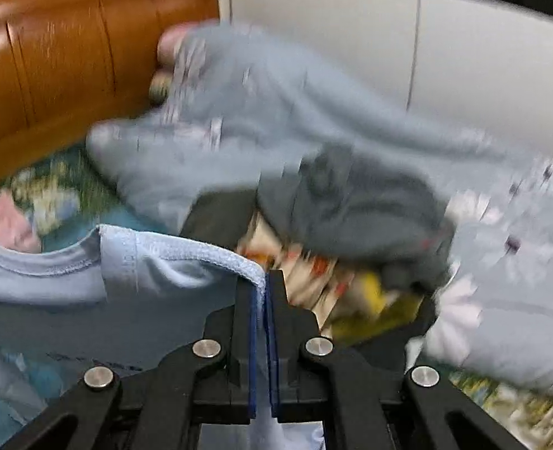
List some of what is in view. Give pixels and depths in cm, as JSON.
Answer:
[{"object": "crumpled grey-blue flowered quilt", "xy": [536, 255], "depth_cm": 56.0}, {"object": "white wardrobe", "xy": [424, 42], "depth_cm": 136.6}, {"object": "dark grey garment", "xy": [357, 210], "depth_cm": 44.6}, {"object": "T-shirt", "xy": [44, 289], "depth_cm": 11.4}]

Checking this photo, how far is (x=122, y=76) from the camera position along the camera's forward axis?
3.887 feet

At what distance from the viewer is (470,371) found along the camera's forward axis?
0.432 metres

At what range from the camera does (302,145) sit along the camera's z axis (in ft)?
3.126

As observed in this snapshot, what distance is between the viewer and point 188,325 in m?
0.132

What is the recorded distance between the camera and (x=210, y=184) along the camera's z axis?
0.756 m

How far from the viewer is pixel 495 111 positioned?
1.332 metres

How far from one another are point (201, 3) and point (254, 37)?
1.926 ft

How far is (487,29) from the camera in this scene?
115.7 centimetres

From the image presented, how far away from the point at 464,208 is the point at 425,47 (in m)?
1.069

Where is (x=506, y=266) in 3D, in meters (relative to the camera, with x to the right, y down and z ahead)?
(0.441, 0.091, 0.546)

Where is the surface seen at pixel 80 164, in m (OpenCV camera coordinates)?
(-0.646, -0.187, 0.987)

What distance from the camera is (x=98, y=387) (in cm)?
6.1

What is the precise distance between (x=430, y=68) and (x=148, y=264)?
1713 millimetres

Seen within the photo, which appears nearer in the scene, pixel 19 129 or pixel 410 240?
pixel 410 240

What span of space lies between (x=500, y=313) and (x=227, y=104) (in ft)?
3.077

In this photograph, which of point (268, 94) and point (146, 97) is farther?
point (146, 97)
